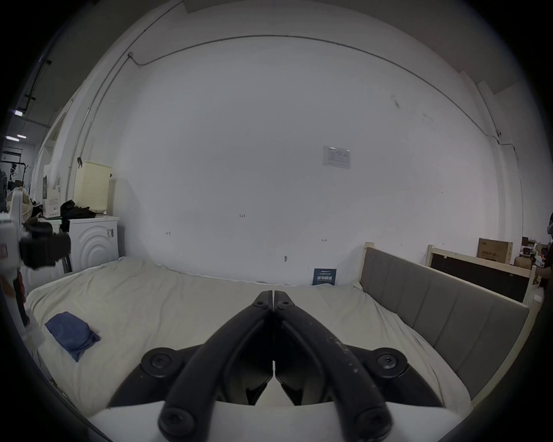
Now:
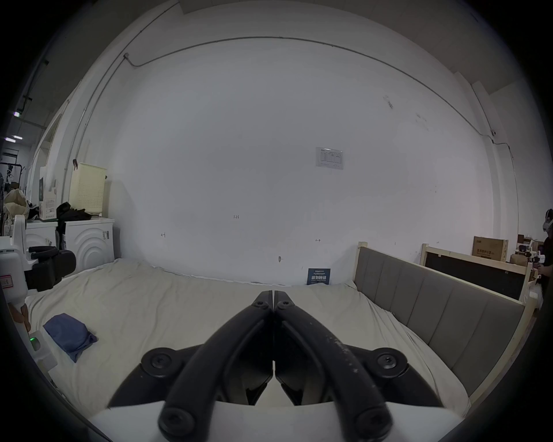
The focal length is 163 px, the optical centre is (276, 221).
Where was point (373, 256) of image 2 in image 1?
[380, 256]
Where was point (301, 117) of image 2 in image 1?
[307, 116]
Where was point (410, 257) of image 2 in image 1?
[416, 258]
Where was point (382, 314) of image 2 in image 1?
[388, 316]
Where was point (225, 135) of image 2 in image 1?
[232, 134]
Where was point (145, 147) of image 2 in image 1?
[150, 145]
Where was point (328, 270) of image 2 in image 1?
[334, 271]
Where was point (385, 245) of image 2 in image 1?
[391, 246]
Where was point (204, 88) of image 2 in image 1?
[210, 87]
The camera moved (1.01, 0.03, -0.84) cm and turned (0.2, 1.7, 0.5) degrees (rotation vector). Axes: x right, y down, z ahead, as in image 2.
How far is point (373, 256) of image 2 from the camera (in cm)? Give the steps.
Match in image 1: (380, 256)
Lens distortion: too large to triangulate
Depth by eye ≈ 89.4 cm
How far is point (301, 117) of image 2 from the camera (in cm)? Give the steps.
Match in image 1: (307, 116)
Lens distortion: too large to triangulate
Depth by eye ≈ 115.2 cm
